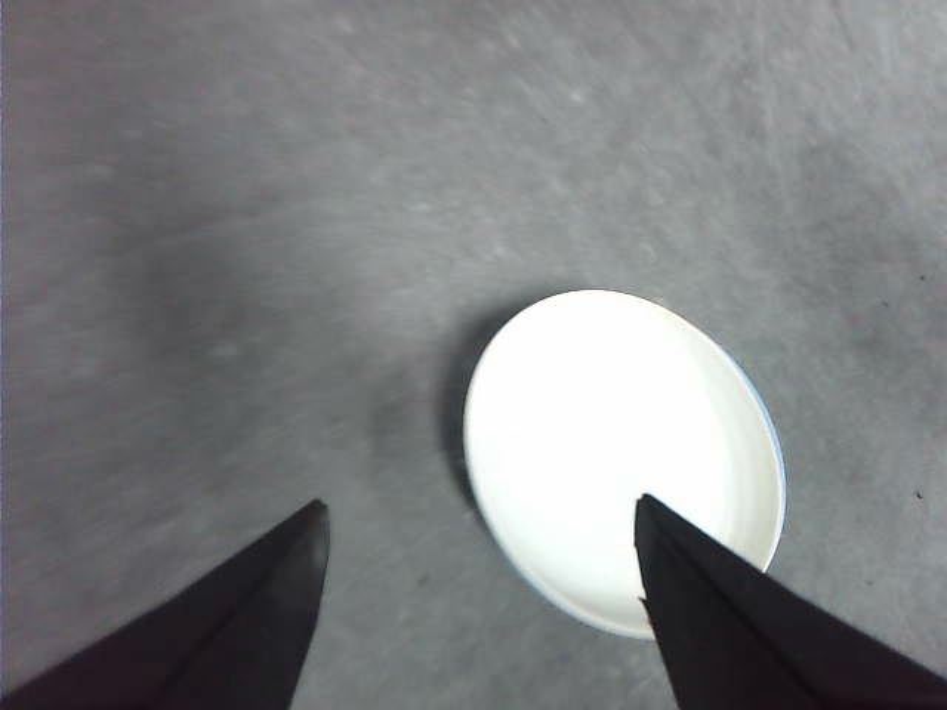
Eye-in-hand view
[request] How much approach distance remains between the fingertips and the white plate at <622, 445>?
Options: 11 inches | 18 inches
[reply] 11 inches
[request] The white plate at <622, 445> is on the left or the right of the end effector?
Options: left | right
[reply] right
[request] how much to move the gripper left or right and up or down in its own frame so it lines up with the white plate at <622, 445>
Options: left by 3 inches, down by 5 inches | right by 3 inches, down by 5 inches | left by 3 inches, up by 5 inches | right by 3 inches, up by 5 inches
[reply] right by 3 inches, down by 5 inches
